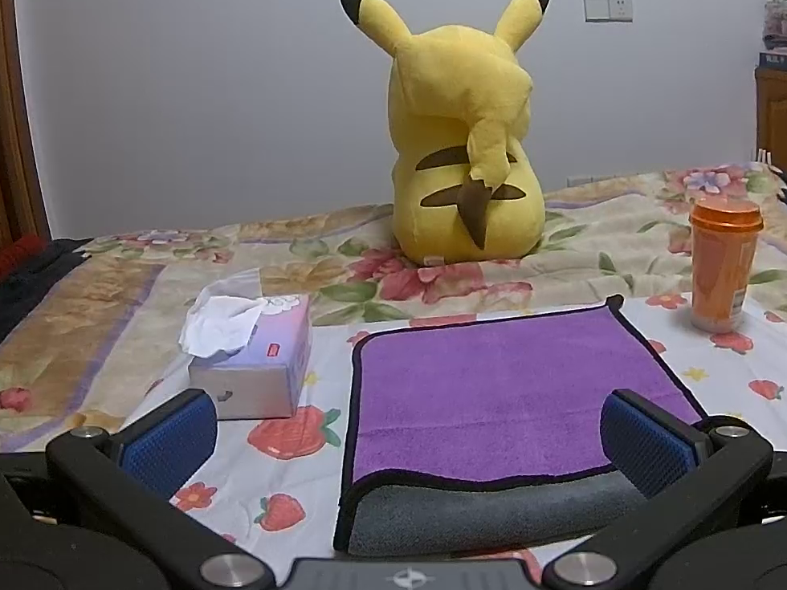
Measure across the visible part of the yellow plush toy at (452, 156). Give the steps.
True size ≈ 35.0 cm
Endpoints: (446, 26), (457, 261)
Size in pixels = √((457 - 446)² + (261 - 26)²) = 235 px
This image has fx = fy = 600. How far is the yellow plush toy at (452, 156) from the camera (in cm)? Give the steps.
Depth = focal length · true size / size in pixels = 600 · 35.0 / 235 = 89.4 cm
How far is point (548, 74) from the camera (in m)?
1.810
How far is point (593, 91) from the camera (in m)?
1.834
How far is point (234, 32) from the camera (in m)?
1.694
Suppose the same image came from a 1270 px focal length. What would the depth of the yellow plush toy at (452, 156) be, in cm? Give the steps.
Depth = focal length · true size / size in pixels = 1270 · 35.0 / 235 = 189.1 cm
